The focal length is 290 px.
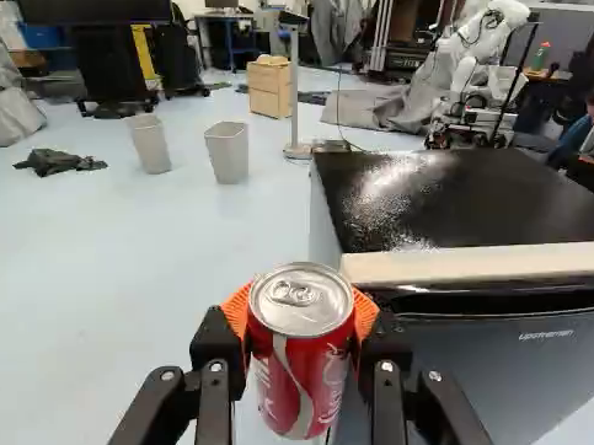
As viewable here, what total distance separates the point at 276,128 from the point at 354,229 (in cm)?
322.6

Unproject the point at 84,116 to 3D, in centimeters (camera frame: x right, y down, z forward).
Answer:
(-265.2, -131.8, 382.0)

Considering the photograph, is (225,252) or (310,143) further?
(310,143)

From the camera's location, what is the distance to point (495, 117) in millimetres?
2095

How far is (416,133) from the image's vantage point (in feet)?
10.348

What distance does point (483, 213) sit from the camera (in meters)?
0.445

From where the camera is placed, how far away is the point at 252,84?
368.2 cm

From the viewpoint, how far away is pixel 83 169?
247.7 centimetres

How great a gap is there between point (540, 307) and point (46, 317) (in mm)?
1667

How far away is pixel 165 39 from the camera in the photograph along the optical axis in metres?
4.185

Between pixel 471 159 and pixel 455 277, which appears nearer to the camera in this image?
pixel 455 277

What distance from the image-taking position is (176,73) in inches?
176.11

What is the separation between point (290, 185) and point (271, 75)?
1806 millimetres

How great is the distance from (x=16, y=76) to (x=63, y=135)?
0.766 m

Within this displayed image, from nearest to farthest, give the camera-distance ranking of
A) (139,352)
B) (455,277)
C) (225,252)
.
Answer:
(455,277), (139,352), (225,252)

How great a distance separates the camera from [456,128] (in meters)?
2.222

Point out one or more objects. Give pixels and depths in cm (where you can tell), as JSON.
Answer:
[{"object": "red soda can", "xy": [303, 364]}, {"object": "fridge", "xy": [514, 381], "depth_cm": 38.3}]

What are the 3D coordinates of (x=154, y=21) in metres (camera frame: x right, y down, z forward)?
(-1.452, -2.042, 3.175)
